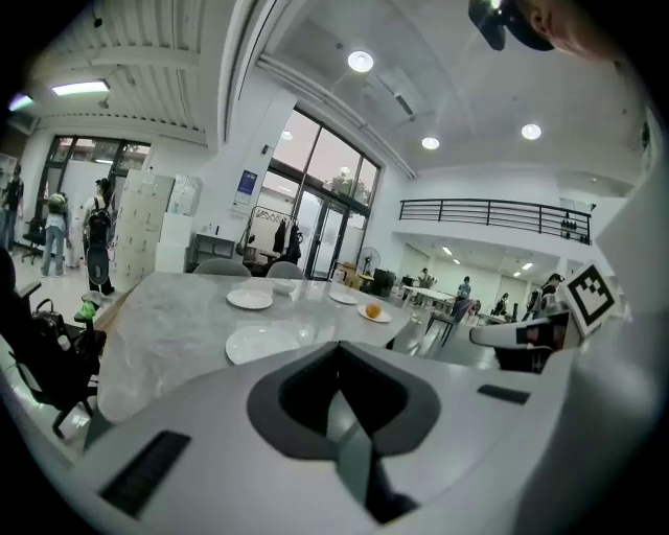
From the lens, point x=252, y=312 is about 1.4 ft away.
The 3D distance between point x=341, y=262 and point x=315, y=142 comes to 11.4 ft.
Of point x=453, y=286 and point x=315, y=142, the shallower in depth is point x=315, y=142.
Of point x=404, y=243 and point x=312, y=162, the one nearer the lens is point x=312, y=162.
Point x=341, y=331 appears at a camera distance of 1.6 ft.
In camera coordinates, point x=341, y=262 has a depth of 15.0 ft.
